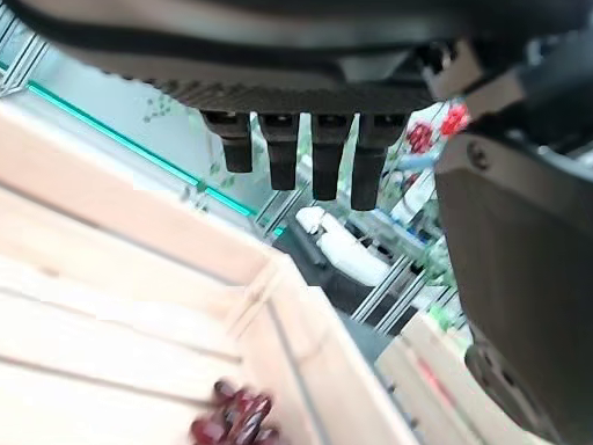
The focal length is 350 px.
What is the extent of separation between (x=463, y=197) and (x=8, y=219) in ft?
1.223

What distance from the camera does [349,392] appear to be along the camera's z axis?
252 mm

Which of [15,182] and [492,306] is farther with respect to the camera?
[15,182]

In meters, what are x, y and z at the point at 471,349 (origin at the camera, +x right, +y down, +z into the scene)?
(0.045, 0.032, 0.089)

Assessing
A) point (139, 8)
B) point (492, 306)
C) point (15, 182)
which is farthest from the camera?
point (15, 182)

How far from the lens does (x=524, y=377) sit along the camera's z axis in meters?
0.075

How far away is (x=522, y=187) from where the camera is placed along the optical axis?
60 mm

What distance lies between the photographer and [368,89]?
0.070 meters

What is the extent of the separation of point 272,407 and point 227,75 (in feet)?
0.943

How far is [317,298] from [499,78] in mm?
284

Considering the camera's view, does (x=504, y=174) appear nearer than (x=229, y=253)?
Yes

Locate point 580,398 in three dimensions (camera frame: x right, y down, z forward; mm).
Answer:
(54, 33, 67)

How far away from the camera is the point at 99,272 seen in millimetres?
345

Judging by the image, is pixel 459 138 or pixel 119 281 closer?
pixel 459 138

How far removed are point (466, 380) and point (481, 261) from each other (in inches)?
20.62

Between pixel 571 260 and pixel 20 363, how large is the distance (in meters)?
0.299

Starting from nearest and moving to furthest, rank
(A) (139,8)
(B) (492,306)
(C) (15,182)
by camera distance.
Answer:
(A) (139,8) < (B) (492,306) < (C) (15,182)

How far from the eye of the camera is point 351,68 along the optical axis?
0.198 feet

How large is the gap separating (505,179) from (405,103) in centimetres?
2.6

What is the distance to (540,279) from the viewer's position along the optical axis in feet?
0.208

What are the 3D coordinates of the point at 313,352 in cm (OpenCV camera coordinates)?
(1.5, 10.8, 29.4)

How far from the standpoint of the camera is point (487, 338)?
0.267 ft

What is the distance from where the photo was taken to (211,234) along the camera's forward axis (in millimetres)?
390
